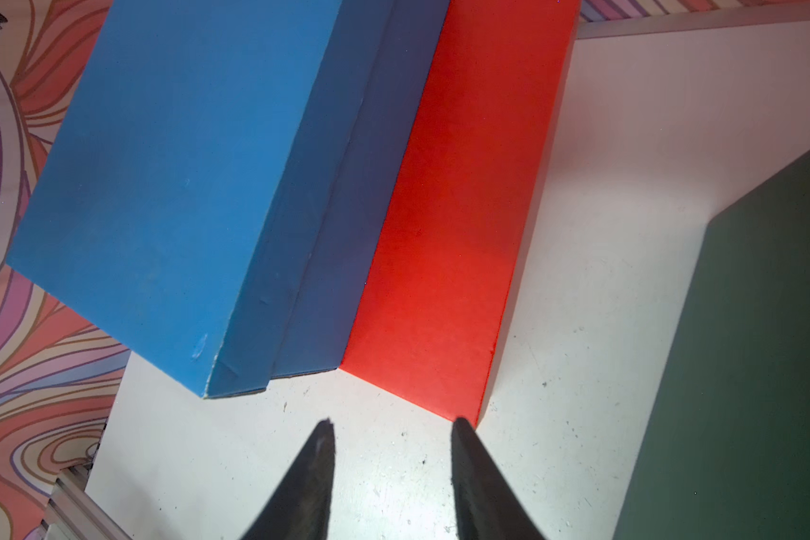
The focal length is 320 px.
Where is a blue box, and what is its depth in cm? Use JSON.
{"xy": [249, 90], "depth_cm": 18.8}
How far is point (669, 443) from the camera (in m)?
0.221
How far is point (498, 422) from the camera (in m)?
0.308
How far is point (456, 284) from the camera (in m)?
0.237
